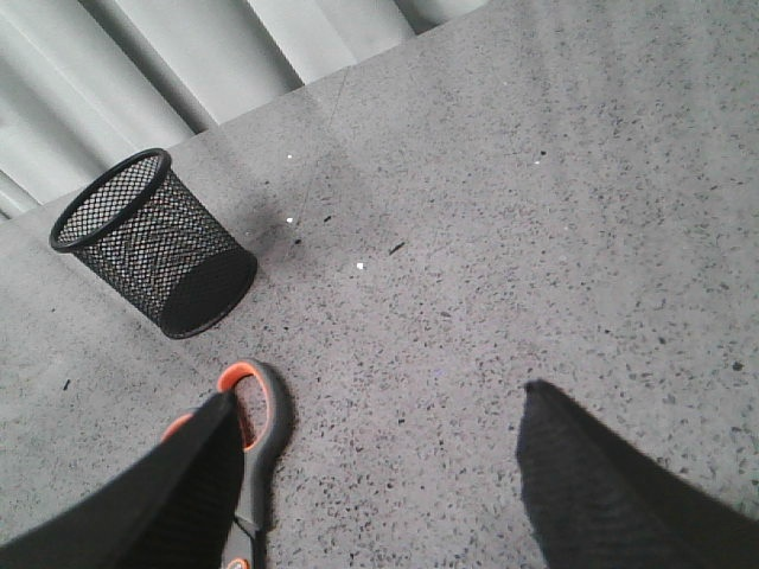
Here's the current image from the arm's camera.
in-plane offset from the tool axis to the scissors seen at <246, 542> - left 6 centimetres, then down 13 centimetres
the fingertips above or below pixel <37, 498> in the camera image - above
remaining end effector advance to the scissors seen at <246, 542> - 10 centimetres
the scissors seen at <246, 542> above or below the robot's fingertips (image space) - below
